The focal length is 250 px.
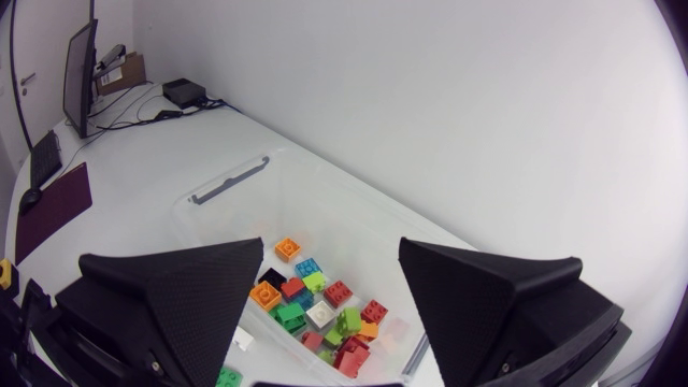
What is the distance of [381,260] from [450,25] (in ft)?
1.331

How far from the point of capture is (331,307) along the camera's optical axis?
1.107 feet

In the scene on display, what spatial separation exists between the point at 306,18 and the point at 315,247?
19.92 inches

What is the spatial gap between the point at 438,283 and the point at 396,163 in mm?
481

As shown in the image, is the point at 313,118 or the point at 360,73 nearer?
the point at 360,73

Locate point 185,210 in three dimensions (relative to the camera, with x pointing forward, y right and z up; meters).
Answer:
(0.234, -0.165, -0.032)

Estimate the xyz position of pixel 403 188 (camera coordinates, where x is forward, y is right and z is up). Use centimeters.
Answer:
(55.2, 16.1, -1.8)

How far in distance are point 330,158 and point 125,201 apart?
1.756ft

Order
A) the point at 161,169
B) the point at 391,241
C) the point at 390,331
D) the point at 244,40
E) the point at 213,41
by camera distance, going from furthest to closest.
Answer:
1. the point at 213,41
2. the point at 244,40
3. the point at 161,169
4. the point at 390,331
5. the point at 391,241

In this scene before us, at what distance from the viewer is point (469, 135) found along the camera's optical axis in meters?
0.408

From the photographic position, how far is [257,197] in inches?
13.19

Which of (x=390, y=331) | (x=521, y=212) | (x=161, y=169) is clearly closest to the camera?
(x=390, y=331)

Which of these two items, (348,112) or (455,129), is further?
(348,112)

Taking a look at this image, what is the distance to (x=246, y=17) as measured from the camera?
58.9cm

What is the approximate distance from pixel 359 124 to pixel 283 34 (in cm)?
31.8

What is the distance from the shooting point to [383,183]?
581mm

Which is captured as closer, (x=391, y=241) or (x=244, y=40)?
(x=391, y=241)

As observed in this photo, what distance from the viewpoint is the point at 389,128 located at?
1.665ft

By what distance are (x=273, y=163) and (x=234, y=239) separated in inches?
4.85

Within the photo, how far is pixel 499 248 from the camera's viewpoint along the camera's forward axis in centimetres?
45.4

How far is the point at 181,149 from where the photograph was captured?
578mm

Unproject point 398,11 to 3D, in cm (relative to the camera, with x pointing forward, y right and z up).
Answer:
(37.2, 12.2, 32.3)

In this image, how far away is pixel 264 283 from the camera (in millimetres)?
311
